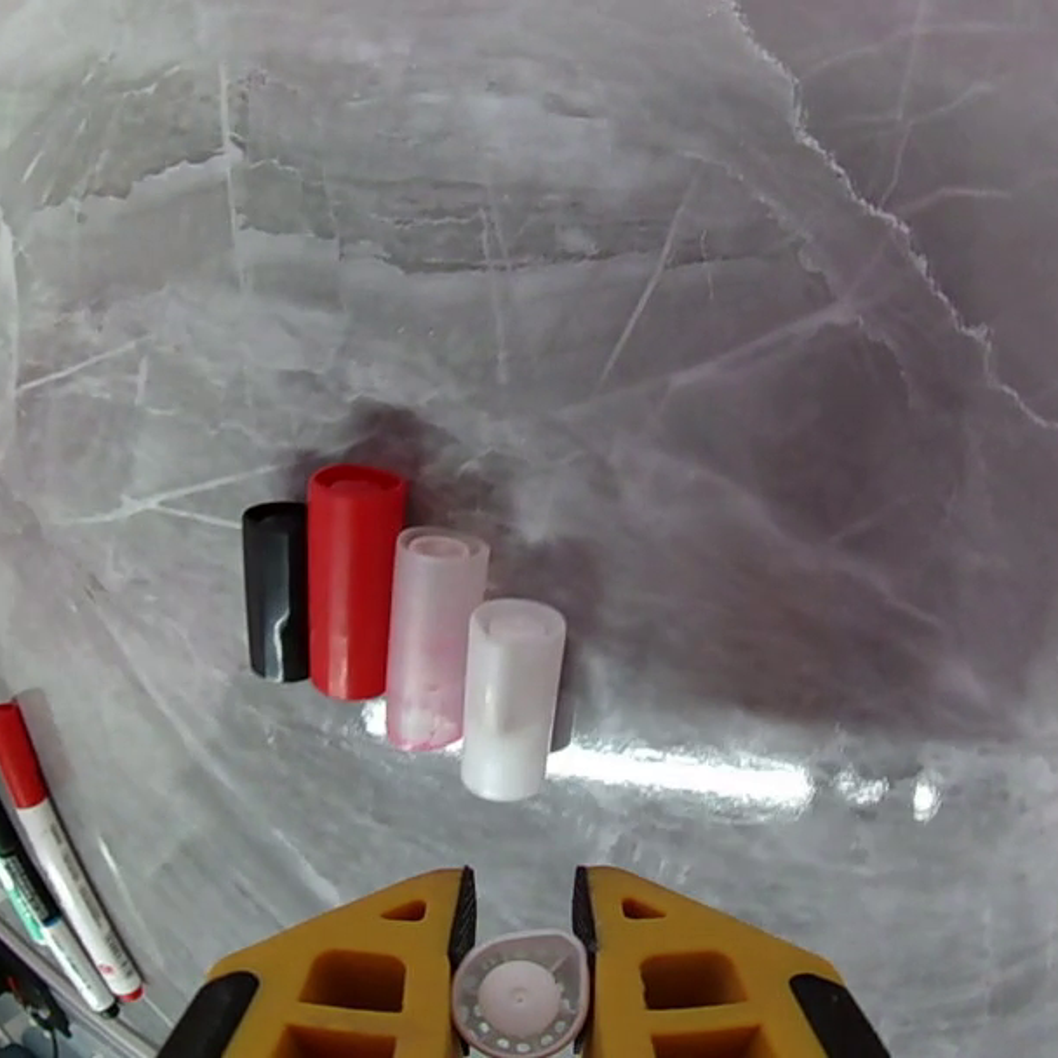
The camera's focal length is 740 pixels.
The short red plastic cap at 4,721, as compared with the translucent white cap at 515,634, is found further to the left in the image.
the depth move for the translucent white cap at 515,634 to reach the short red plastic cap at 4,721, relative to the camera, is farther
